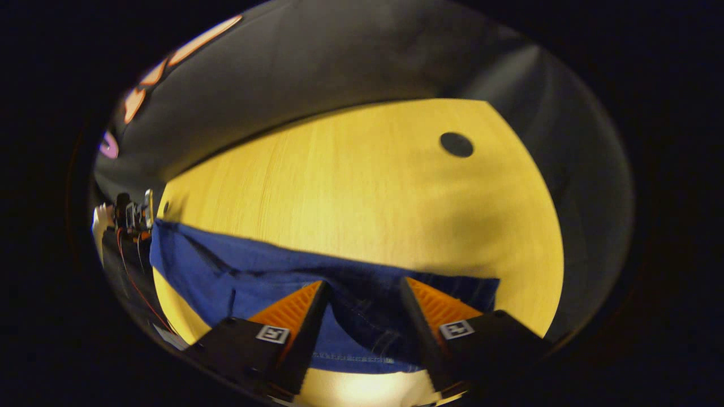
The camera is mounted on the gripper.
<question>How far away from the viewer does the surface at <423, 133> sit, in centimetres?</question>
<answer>~21.5 cm</answer>
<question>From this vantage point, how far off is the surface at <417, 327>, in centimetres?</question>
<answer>~7.2 cm</answer>
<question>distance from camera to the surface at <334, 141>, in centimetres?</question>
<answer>~23.7 cm</answer>
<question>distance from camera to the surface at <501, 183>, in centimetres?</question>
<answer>~17.0 cm</answer>
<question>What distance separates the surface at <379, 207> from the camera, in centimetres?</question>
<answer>~19.0 cm</answer>
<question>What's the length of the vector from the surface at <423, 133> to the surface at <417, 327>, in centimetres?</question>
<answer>~24.0 cm</answer>
